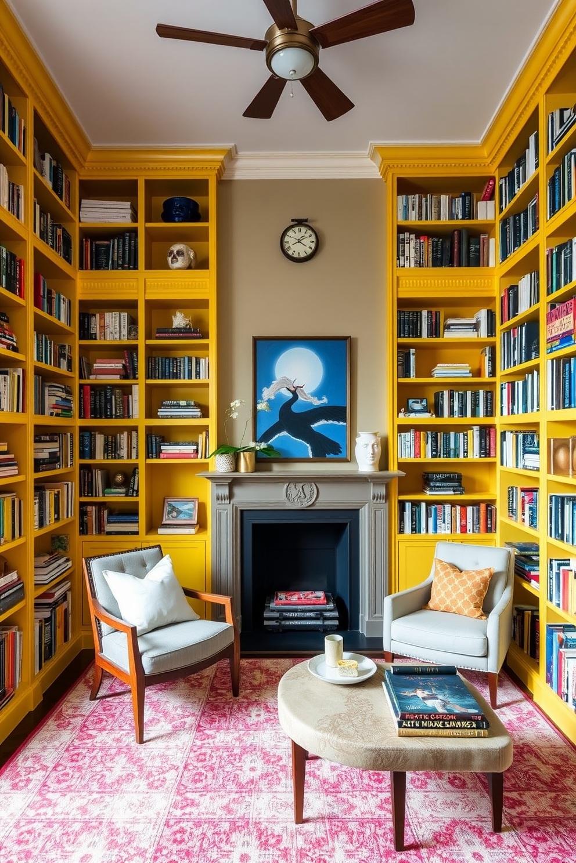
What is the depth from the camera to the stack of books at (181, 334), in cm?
367.6
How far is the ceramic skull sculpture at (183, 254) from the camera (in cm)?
369.5
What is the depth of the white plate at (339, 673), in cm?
225.6
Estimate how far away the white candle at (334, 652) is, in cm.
227.1
